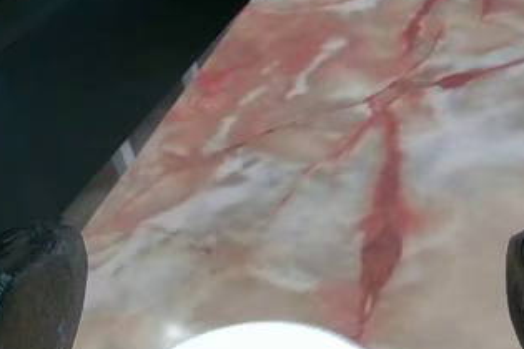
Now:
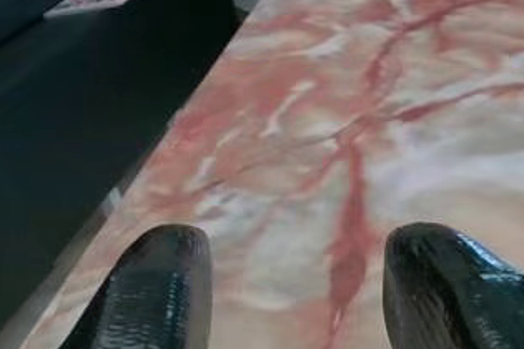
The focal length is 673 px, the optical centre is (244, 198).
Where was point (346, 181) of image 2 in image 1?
[380, 151]
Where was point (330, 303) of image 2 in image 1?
[360, 286]
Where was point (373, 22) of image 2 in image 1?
out of view
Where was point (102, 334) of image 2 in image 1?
on the gripper
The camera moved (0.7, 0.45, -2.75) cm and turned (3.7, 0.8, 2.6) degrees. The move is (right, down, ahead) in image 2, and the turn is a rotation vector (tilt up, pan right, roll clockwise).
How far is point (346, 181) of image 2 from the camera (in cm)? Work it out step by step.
Match in image 1: (380, 151)
Lens distortion: small
Without the rotation = (380, 151) rotated by (-3.7, -0.8, -2.6) degrees = (369, 189)
Shift in x = 369 − 346 = 23 px
Pixels from centre = 369 − 244 = 125 px
Depth = (focal length × move right − pixels from centre × move ahead) ÷ shift = (673 × 0.7 − 125 × (-2.75)) ÷ 23 = (471.1 − (-343.75)) ÷ 23 = 814.85 ÷ 23 = 35.4 cm
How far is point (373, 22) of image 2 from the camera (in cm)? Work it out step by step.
Match in image 1: out of view, so can't triangulate
Depth by eye ≈ 54.2 cm
